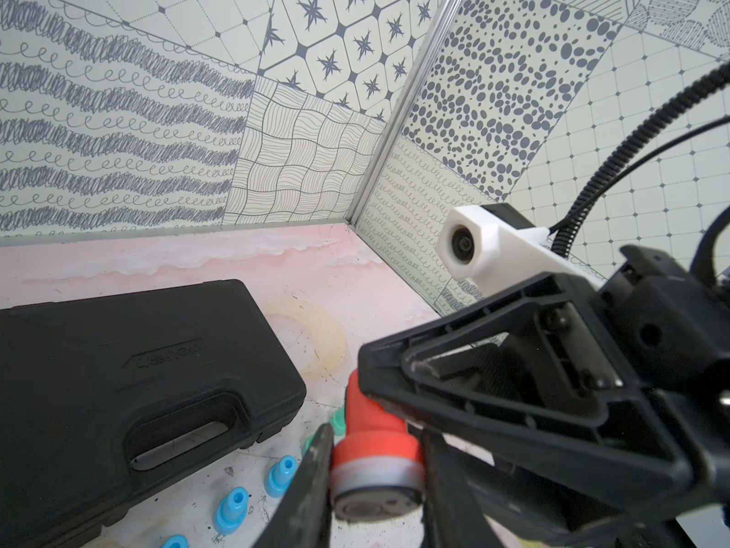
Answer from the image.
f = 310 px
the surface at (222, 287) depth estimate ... 0.402 m
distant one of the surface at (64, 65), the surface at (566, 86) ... the surface at (566, 86)
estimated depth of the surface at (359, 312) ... 0.600 m
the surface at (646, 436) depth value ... 0.074 m
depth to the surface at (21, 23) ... 0.317 m
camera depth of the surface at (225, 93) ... 0.487 m
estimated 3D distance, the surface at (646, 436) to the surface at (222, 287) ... 0.414 m
